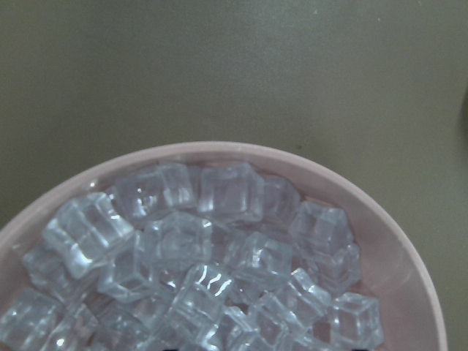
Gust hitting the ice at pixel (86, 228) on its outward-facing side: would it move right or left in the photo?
right
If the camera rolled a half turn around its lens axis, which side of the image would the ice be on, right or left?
right
